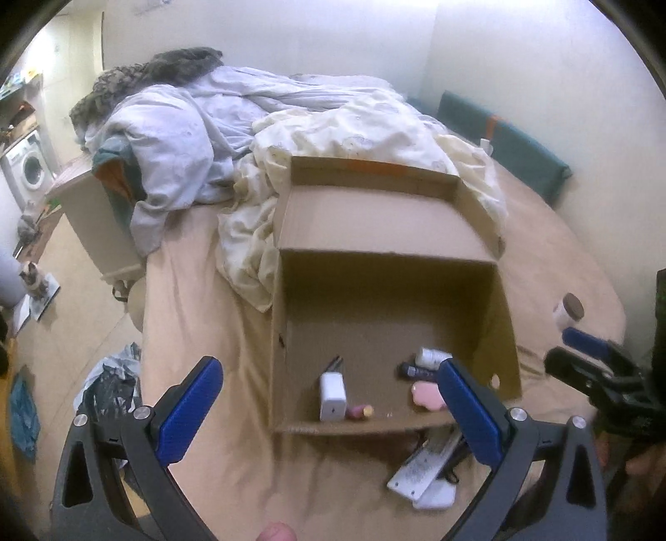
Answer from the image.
distance between the white bottle at [433, 357] and the pink case at [427, 395] - 52 millimetres
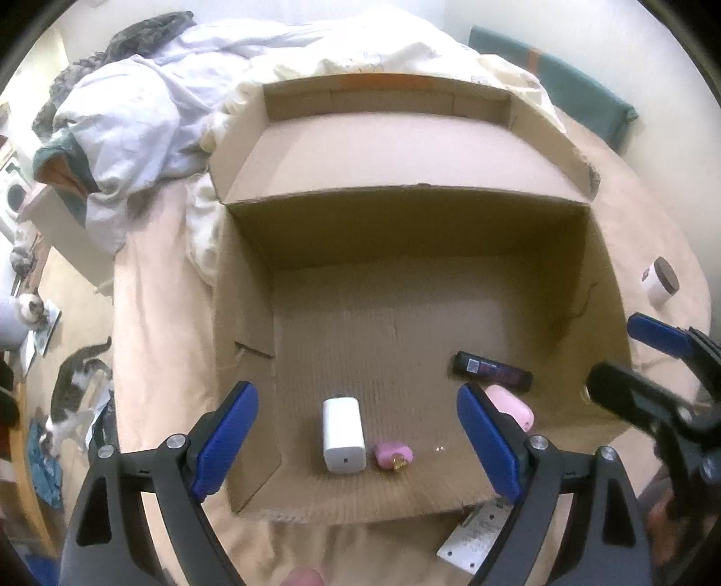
distance between the open cardboard box at [406, 235] and the white charger block at [344, 435] - 151 millimetres
